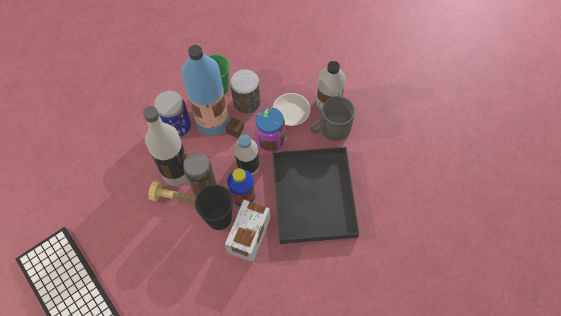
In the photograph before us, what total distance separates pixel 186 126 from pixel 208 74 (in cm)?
23.4

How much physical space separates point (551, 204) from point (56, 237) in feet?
4.00

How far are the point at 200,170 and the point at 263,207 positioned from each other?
6.74 inches

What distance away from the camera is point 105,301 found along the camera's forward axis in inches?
48.37

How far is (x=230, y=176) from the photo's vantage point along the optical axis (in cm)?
126.6

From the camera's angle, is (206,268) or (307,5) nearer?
(206,268)

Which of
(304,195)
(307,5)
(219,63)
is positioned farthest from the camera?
(307,5)

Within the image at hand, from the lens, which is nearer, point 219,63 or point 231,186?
point 231,186

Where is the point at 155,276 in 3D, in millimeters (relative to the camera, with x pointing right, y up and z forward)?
(-295, -278, 1267)

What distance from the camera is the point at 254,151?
128.5 centimetres

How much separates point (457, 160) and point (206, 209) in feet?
2.15

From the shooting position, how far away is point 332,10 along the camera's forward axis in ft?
5.26

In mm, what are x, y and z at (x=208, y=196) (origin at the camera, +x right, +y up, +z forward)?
(-171, -92, 1279)

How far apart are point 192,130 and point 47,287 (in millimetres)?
517

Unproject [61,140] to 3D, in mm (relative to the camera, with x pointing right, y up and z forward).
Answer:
(-580, 46, 1424)

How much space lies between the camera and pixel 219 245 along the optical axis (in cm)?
129.8

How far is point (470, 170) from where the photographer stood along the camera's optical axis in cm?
137.7

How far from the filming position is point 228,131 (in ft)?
4.62

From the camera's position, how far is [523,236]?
51.20 inches

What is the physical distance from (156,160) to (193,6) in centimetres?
59.3

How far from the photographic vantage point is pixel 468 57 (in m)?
1.53

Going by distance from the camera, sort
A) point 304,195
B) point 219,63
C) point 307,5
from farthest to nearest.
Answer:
point 307,5 > point 219,63 > point 304,195
